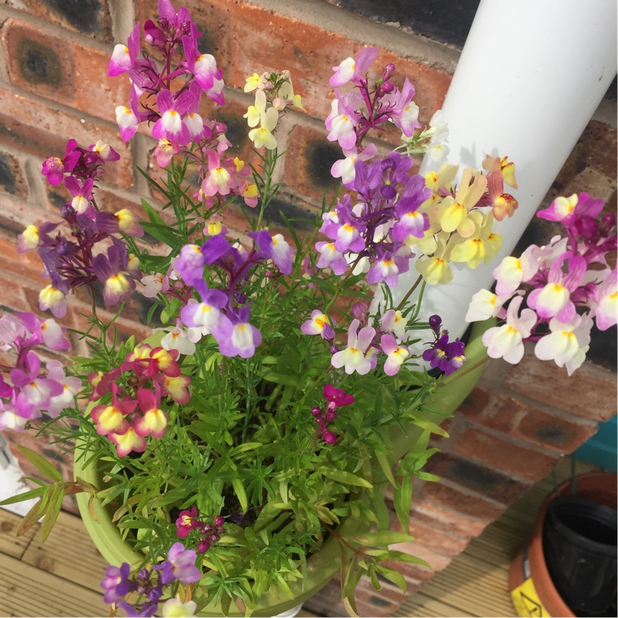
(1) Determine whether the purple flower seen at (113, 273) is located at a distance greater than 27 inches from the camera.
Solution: No
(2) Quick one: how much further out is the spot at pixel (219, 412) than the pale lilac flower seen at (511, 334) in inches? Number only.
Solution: 3.9
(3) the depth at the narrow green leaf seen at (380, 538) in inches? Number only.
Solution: 19.8
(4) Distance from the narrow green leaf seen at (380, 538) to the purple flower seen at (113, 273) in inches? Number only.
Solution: 9.1
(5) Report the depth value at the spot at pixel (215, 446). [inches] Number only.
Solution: 18.4
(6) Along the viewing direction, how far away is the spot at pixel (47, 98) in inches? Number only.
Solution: 21.1
